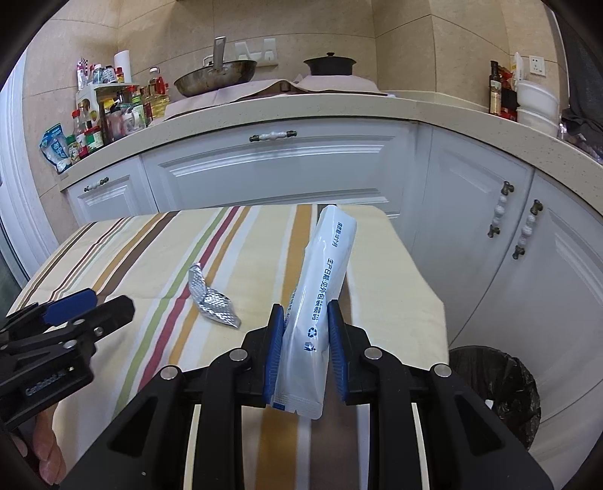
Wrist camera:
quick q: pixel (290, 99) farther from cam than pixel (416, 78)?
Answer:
No
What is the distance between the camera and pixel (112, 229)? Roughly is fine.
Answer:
371mm
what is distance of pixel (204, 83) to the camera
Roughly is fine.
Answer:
550mm
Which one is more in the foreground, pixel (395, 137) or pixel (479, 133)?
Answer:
Pixel (479, 133)
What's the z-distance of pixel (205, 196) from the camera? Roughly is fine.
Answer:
602mm
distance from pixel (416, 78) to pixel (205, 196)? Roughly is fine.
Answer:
841mm
